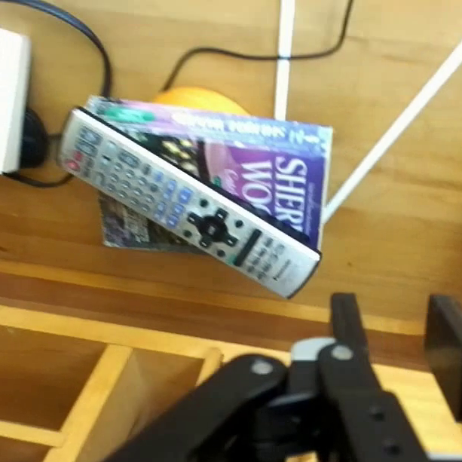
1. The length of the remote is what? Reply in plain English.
around 193 mm
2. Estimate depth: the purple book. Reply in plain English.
It's 370 mm away.
